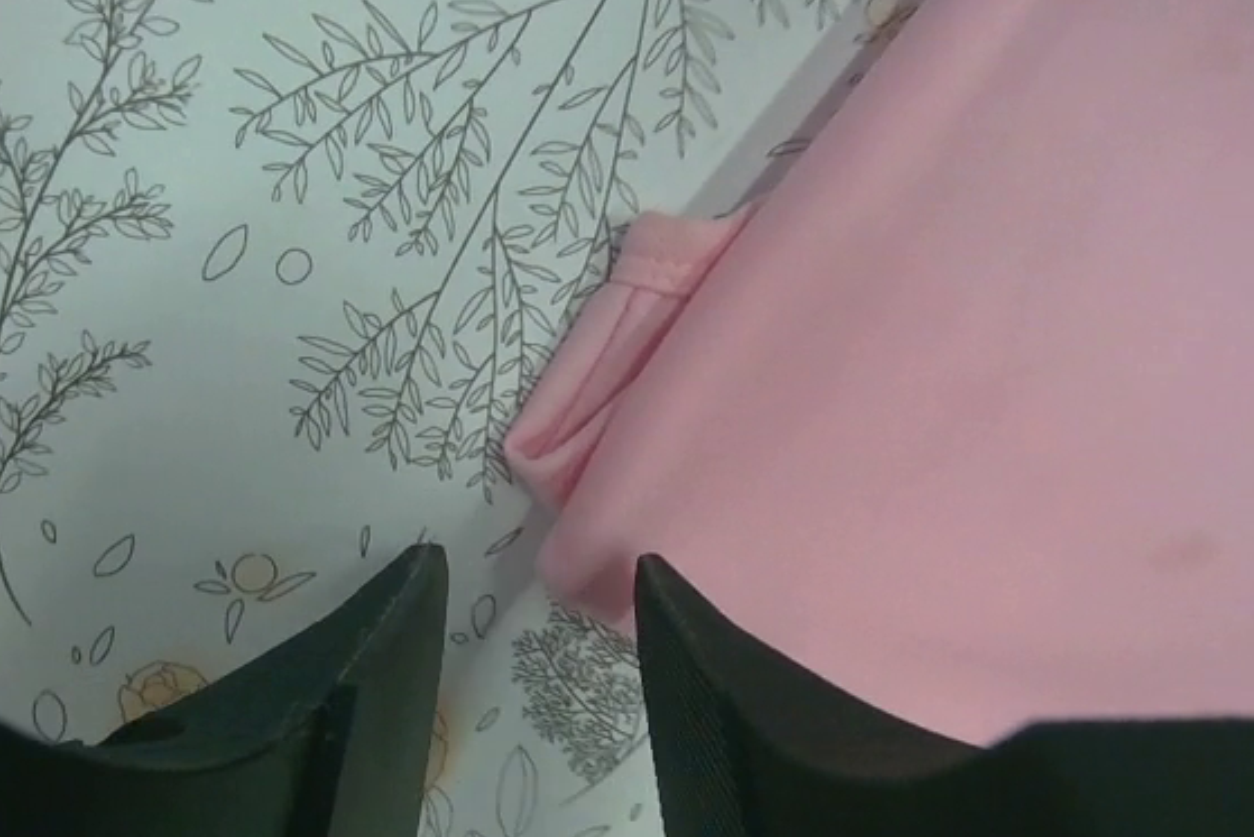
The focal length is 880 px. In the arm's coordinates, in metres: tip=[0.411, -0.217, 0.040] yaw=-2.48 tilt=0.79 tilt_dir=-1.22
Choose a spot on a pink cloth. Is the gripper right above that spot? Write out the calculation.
Pink cloth: at (945, 429)
Spot straight below the gripper: (499, 537)
Gap right in the image ≈ 0.087 m
Gap up in the image ≈ 0.021 m
Image right, in the arm's axes = (cos(yaw), sin(yaw)) = (cos(-2.48), sin(-2.48)) = (-0.789, -0.614)
Image up, in the arm's axes = (-sin(yaw), cos(yaw)) = (0.614, -0.789)
Move = gap right · image right + gap up · image up = 0.087 · (-0.789, -0.614) + 0.021 · (0.614, -0.789) = (-0.056, -0.070) m
Target = tip + move = (0.411, -0.217) + (-0.056, -0.070) = (0.355, -0.287) m
Length of the move = √((-0.056)² + (-0.070)²) = 0.090 m
Lined up (within 0.02 m)? 0.090 ≥ 0.02, so no
